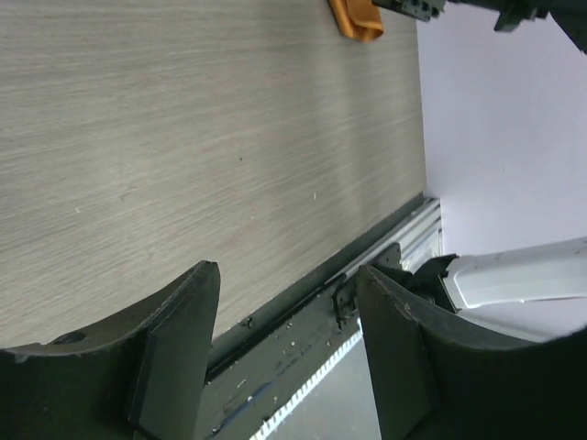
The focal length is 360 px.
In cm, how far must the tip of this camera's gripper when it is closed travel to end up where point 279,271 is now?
30.0

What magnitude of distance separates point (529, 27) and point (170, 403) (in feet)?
2.473

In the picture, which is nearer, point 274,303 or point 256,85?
point 256,85

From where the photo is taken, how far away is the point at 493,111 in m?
0.671

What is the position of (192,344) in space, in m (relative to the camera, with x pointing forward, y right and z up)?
(0.109, -0.031, -0.037)

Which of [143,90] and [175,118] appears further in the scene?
[175,118]

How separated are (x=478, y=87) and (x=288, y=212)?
19.06 inches

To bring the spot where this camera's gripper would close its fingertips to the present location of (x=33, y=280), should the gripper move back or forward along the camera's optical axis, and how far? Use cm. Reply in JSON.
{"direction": "forward", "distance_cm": 10.8}

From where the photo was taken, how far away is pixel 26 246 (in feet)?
0.827

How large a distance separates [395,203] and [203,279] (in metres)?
0.576

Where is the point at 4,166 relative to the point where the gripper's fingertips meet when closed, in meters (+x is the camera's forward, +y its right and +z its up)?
(0.089, -0.191, 0.056)

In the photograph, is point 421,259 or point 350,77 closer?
point 350,77

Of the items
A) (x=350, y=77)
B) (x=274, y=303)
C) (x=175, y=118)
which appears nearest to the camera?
(x=175, y=118)

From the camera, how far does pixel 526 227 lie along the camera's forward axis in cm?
71.2

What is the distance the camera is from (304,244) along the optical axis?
0.477m

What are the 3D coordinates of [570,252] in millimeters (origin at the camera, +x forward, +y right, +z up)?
(383, 297, -33)

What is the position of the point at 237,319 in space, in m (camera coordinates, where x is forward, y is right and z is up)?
(0.402, -0.064, -0.109)

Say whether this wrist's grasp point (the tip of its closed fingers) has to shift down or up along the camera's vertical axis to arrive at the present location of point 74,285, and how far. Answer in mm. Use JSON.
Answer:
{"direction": "down", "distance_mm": 31}

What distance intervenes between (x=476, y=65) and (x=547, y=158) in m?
0.212

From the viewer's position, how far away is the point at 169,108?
32.0 cm

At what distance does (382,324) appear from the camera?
10.7cm

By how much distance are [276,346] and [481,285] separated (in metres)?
0.270

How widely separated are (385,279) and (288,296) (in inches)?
14.66

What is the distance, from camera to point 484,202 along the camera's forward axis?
746 mm

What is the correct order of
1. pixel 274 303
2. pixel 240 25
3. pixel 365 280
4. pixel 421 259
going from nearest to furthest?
pixel 365 280
pixel 240 25
pixel 274 303
pixel 421 259

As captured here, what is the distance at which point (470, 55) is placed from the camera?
2.169 feet

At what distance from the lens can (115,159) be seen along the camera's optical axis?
0.291 m
